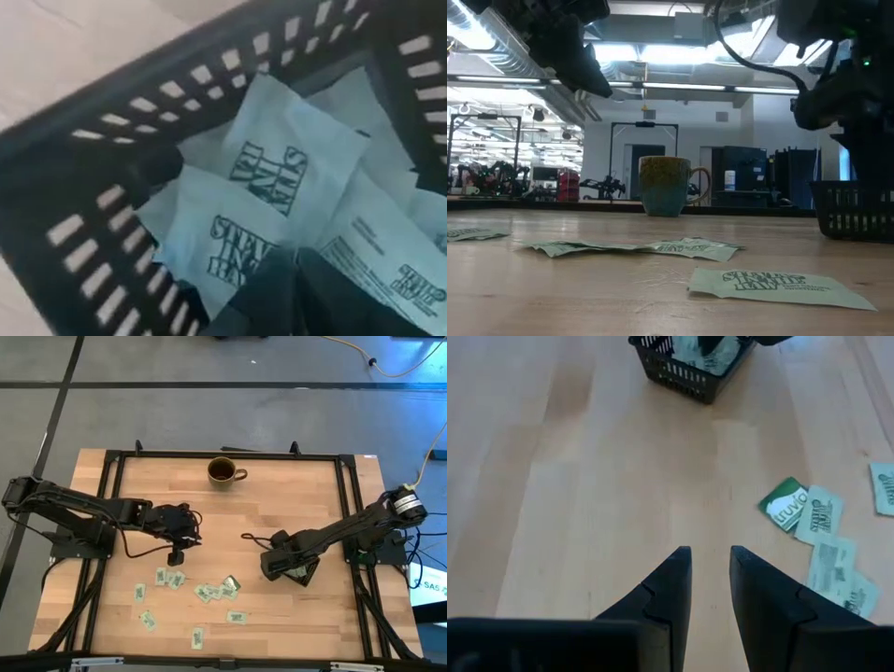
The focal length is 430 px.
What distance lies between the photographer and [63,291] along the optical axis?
9.1 cm

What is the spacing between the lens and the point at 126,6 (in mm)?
129

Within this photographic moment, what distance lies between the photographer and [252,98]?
0.110 meters

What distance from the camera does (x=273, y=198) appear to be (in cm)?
10.8

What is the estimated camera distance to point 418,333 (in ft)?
0.201

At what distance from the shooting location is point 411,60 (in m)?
0.117

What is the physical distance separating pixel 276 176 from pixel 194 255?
30 millimetres

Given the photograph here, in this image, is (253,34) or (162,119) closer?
(253,34)

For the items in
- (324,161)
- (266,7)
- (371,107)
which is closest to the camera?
(266,7)

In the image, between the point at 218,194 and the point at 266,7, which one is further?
the point at 218,194

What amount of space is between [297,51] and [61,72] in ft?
0.230

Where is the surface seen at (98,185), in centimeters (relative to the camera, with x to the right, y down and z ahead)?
(-3.3, 0.5, 11.6)

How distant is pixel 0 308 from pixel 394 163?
0.451 ft

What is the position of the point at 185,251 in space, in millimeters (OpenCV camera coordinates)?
(-10, 22, 114)

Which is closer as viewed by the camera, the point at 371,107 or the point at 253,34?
the point at 253,34

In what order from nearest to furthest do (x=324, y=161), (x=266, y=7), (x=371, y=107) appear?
(x=266, y=7), (x=324, y=161), (x=371, y=107)

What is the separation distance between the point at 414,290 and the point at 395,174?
0.030 meters

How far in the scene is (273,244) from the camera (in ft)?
0.354

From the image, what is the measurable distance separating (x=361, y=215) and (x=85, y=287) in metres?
0.067

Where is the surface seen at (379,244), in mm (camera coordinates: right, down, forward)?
(39, 19, 105)

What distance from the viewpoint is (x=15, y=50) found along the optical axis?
132 mm

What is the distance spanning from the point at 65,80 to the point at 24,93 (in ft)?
0.044

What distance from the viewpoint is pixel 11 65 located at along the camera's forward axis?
0.435ft
